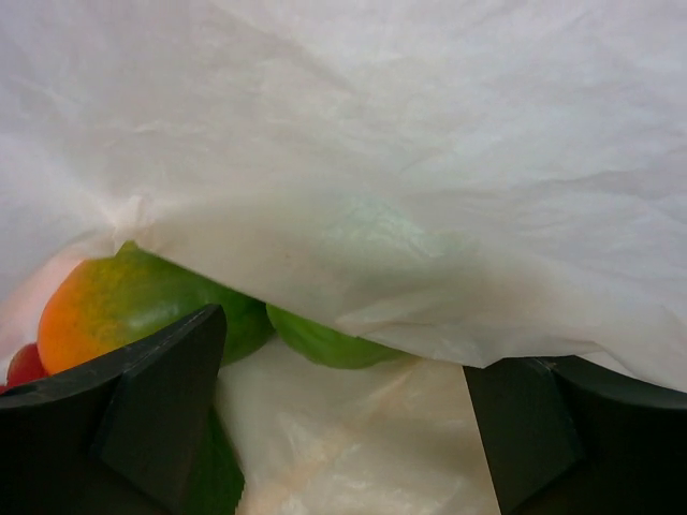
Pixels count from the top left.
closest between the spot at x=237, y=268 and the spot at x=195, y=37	the spot at x=237, y=268
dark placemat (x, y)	not in the image
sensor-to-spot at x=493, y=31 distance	0.198 m
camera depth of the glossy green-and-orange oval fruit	0.161 m
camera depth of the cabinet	no cabinet in view
